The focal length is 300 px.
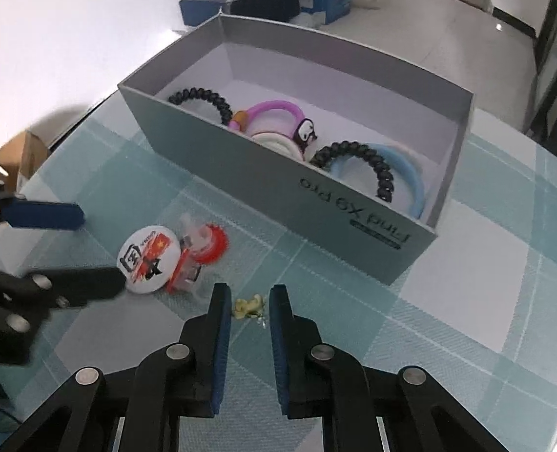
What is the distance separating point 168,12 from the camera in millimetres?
787

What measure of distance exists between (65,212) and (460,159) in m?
0.220

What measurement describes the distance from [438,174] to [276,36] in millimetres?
135

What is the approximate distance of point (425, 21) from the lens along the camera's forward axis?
1.134m

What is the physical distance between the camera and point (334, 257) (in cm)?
15.7

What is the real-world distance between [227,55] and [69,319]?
0.726 ft

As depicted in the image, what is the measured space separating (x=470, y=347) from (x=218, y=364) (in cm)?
13.1

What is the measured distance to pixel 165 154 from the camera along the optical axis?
0.628ft

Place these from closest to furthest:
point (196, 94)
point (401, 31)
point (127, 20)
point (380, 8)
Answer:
point (196, 94)
point (127, 20)
point (401, 31)
point (380, 8)

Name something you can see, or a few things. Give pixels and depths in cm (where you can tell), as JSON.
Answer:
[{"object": "blue ring", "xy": [403, 169]}, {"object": "white round badge", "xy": [146, 259], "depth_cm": 15.6}, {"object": "purple ring", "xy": [276, 111]}, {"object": "grey box", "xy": [281, 189], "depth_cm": 13.3}, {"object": "clear red-backed packet", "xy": [207, 245]}, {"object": "small yellow earring", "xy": [247, 307], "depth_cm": 13.9}]

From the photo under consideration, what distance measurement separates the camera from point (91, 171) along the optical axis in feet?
0.642

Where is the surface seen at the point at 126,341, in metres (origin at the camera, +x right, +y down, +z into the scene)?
(-0.081, 0.064, 0.140)

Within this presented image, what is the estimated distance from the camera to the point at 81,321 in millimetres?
145

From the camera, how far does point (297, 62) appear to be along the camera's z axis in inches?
7.17

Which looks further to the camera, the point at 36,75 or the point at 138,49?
the point at 138,49

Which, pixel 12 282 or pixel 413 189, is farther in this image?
pixel 413 189

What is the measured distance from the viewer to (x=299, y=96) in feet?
0.676

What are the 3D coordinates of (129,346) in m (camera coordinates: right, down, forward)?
(-0.079, 0.066, 0.139)
